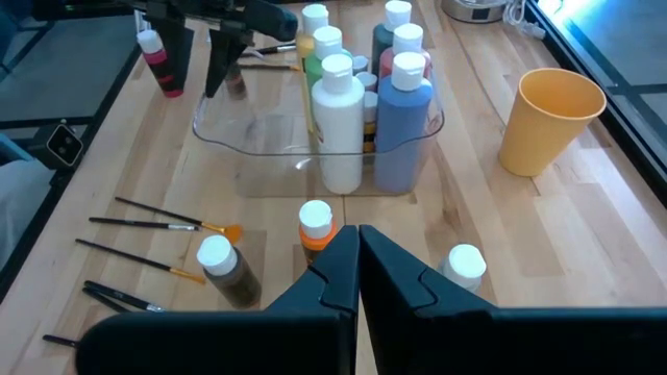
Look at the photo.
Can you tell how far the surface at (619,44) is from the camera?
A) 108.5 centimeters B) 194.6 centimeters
B)
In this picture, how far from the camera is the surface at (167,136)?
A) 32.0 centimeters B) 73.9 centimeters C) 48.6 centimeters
C)
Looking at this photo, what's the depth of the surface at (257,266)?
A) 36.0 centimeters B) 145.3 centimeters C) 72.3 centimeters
A)
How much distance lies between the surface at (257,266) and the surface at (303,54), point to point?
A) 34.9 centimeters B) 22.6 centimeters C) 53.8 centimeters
B)
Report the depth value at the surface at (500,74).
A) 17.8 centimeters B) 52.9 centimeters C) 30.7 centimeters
B)
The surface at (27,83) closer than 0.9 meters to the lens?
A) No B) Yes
A)
